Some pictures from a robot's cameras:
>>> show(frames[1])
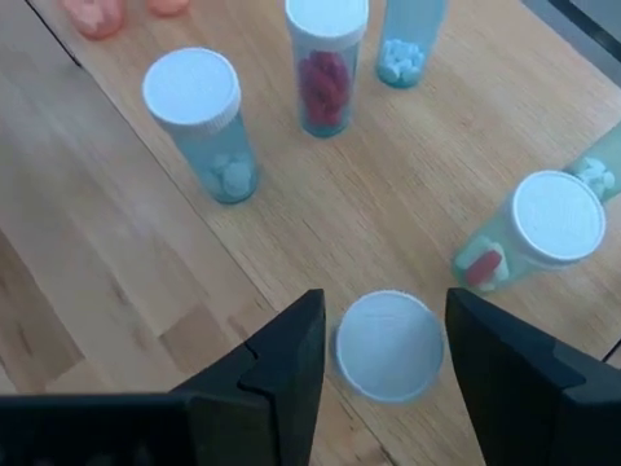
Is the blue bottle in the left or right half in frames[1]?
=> right
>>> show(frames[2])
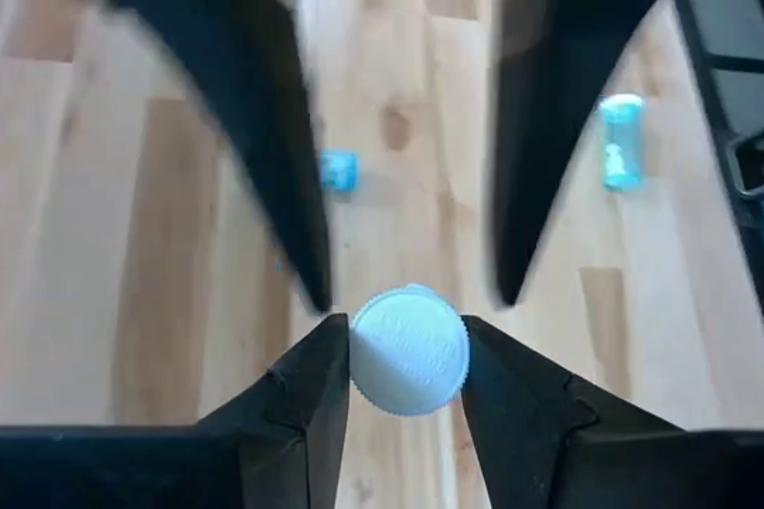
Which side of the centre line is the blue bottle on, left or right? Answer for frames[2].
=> right
